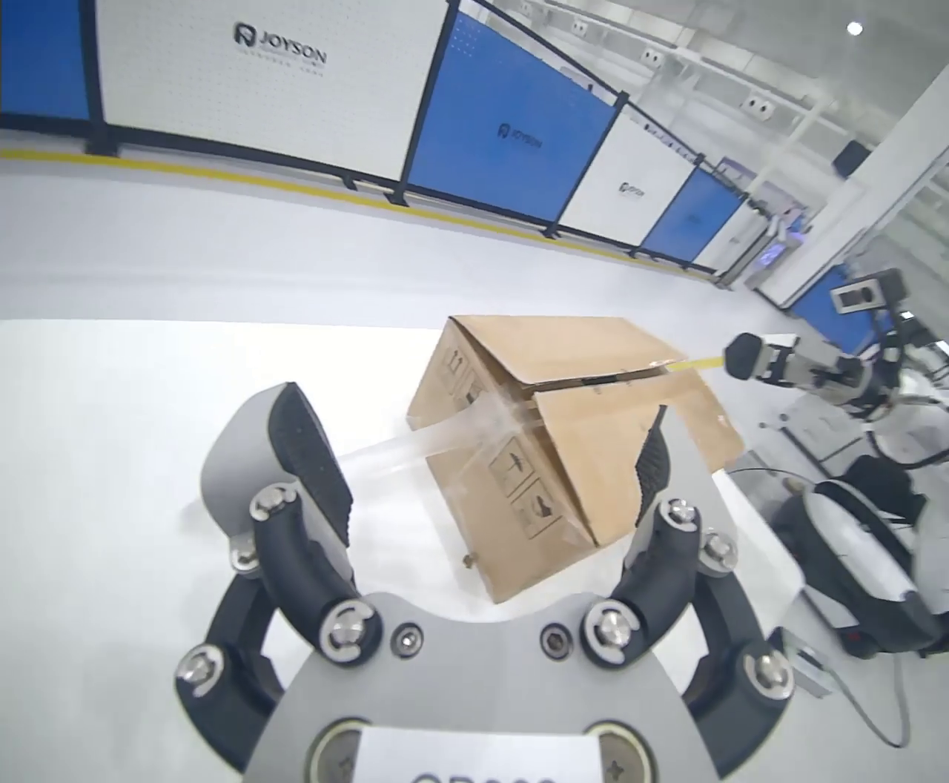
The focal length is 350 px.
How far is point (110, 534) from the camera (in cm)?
25.8
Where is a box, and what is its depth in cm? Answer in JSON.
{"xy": [535, 498], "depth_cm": 27.5}
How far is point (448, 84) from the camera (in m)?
1.960
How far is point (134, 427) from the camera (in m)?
0.312
